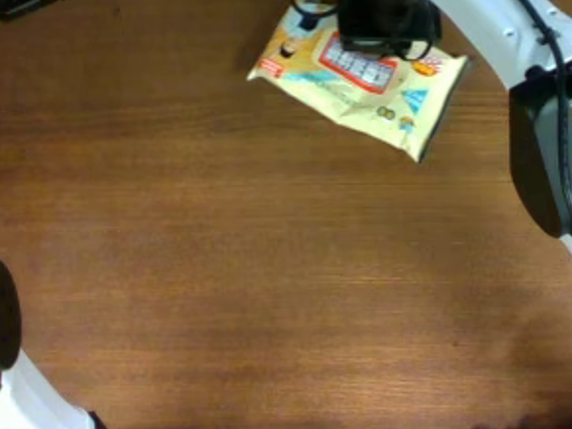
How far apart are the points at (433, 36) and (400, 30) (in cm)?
3.6
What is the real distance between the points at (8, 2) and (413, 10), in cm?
35.1
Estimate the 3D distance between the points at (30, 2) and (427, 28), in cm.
36.7
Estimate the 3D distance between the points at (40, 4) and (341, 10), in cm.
28.2
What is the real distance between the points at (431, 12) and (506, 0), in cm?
26.0
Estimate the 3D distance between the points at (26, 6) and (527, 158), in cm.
41.2
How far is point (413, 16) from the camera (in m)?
0.843
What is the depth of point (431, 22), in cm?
87.6
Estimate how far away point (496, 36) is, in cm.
61.4
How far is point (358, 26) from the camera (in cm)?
86.5
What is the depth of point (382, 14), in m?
0.835
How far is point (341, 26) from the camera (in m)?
0.862
